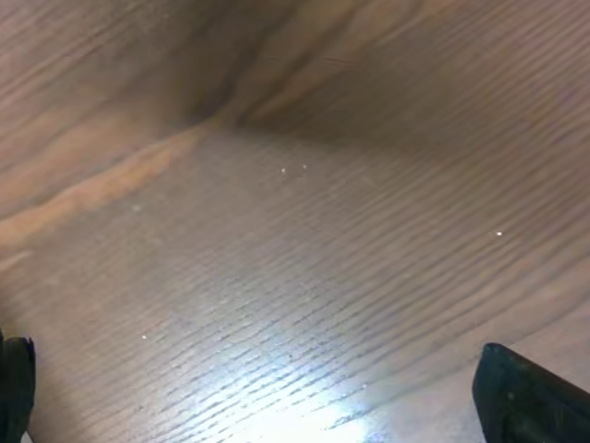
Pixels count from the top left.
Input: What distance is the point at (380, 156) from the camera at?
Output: 23.5 centimetres, roughly.
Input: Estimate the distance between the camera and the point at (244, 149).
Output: Maybe 23.3 centimetres.
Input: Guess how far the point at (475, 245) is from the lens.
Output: That's 23.7 centimetres.
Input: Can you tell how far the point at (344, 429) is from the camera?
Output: Roughly 23.7 centimetres.
